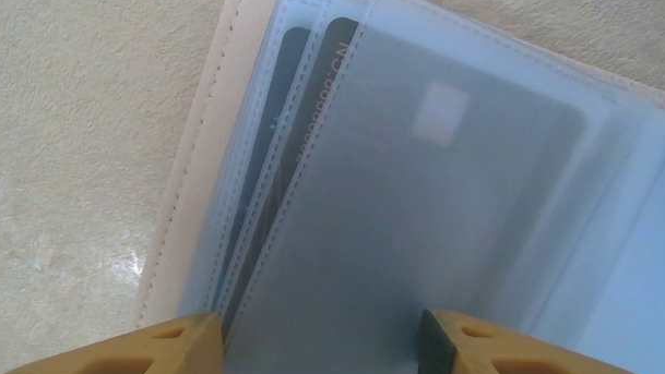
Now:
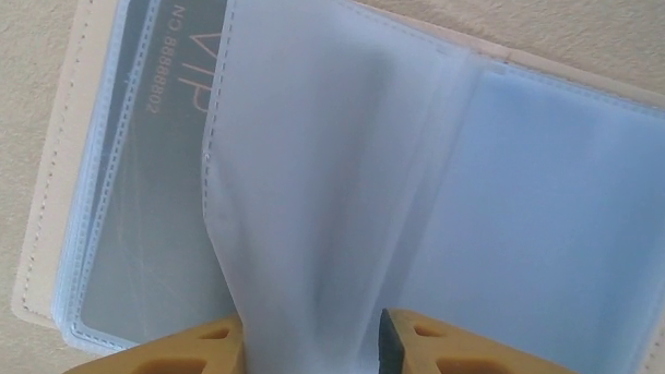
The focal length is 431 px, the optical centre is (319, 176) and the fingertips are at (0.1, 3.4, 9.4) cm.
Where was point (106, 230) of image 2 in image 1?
[240, 286]
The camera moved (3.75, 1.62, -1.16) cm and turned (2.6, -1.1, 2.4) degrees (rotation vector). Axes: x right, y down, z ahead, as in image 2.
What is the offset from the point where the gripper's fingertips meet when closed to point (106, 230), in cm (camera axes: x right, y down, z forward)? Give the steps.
In image 1: (240, 286)
Lens distortion: small
Without the rotation = (240, 286) rotated by (-2.6, 1.1, -2.4) degrees = (253, 310)
Parallax in x = 253 - 106 = 147 px
Pixels from centre = 253 - 319 = -66 px
Depth = (focal length × move right - pixels from centre × move ahead) / parallax = (431 × 3.75 - (-66) × (-1.16)) / 147 = (1616.25 - 76.56) / 147 = 1539.69 / 147 = 10.5 cm
Right of the camera = (x - centre x) × depth / focal length = (106 - 319) × 10.5 / 431 = -5.2 cm
Down from the camera = (y - centre y) × depth / focal length = (230 - 176) × 10.5 / 431 = 1.3 cm
From the fingertips = (right, down, depth) - fingertips = (-5.2, 1.3, 10.5) - (0.1, 3.4, 9.4) = (-5.3, -2.1, 1.1) cm
Between the fingers? no
